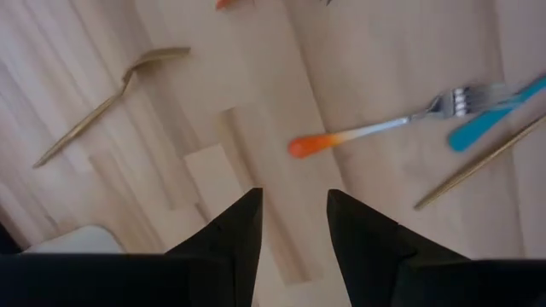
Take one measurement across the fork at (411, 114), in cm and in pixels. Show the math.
Real size ≈ 17.5 cm
Opposite edges: (289, 145), (507, 91)
Apparent size = √((507 − 289)² + (145 − 91)²) = 225 px
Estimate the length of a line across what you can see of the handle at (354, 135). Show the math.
Real size ≈ 9.5 cm
Opposite edges: (288, 150), (399, 126)
Apparent size = √((399 − 288)² + (150 − 126)²) = 114 px
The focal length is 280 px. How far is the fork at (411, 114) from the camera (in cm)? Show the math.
Distance from the camera = focal length × real size / apparent size = 280 × 17.5 / 225 = 21.8 cm
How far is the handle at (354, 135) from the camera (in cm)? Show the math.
Distance from the camera = focal length × real size / apparent size = 280 × 9.5 / 114 = 23.3 cm
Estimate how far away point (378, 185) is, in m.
0.250
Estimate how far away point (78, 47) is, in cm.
23.7
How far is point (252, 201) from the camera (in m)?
0.090
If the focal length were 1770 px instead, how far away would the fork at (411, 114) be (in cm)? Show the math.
Distance from the camera = focal length × real size / apparent size = 1770 × 17.5 / 225 = 137.7 cm
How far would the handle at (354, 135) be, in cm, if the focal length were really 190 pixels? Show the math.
Distance from the camera = focal length × real size / apparent size = 190 × 9.5 / 114 = 15.8 cm
